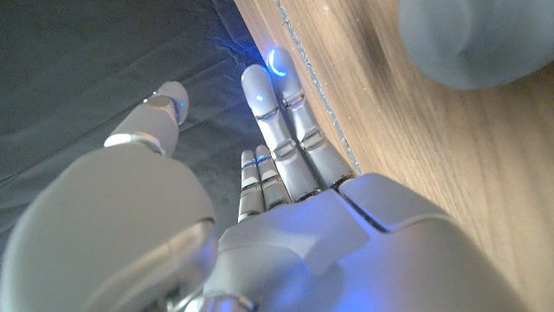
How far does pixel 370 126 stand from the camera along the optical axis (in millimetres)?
196

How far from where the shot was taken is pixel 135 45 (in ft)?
1.56

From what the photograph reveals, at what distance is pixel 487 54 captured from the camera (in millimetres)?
69

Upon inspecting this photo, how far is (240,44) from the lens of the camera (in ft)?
1.64

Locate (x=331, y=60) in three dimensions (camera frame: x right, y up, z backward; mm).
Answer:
(62, 96, -202)

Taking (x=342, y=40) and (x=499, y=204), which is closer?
(x=499, y=204)

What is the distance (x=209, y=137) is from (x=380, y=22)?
1.468ft

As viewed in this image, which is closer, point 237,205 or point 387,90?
point 387,90

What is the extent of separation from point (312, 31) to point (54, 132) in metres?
0.63

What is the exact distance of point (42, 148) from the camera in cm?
47.1

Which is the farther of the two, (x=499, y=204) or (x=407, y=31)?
(x=499, y=204)

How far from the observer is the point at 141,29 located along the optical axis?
47.5cm

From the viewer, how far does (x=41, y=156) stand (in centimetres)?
47.2

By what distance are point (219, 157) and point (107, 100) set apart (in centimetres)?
29.8

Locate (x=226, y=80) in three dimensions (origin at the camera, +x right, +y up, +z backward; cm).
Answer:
(-12.0, 19.1, -50.2)

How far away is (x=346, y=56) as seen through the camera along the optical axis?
0.18m

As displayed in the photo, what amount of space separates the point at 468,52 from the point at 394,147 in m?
0.12
